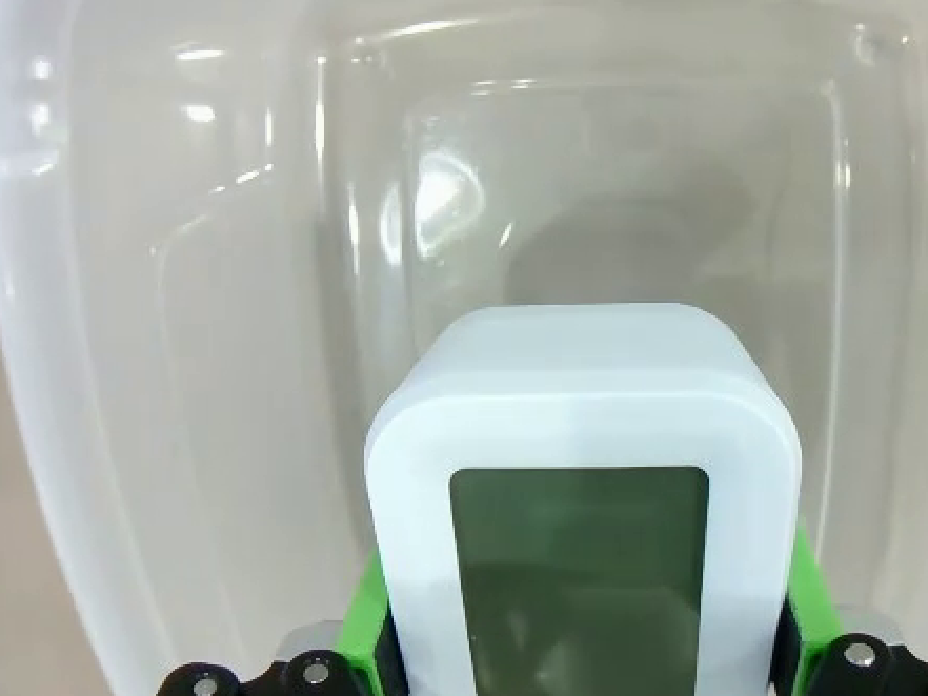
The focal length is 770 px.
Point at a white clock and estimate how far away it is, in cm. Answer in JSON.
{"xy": [586, 469], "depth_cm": 10.5}
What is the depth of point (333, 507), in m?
0.227
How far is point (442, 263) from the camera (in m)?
0.201
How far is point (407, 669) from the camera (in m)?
0.114
